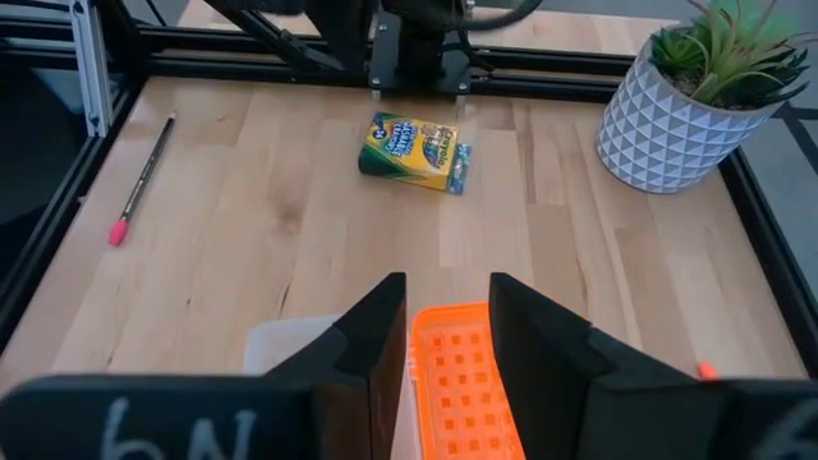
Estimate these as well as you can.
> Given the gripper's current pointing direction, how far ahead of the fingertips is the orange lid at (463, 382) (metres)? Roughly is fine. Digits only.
0.18
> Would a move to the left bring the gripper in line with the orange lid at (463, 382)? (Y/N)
N
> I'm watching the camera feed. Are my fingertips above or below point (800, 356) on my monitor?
above
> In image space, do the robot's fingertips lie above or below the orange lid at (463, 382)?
above
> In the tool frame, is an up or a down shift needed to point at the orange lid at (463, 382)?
down
